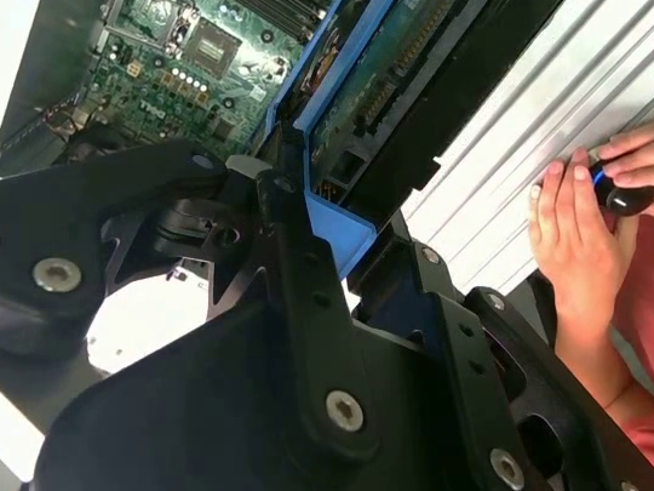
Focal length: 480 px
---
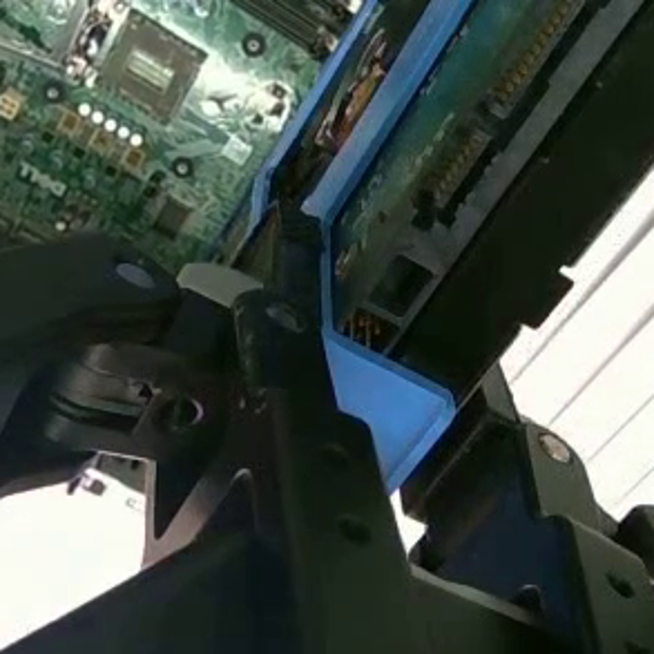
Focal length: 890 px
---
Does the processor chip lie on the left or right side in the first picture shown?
left
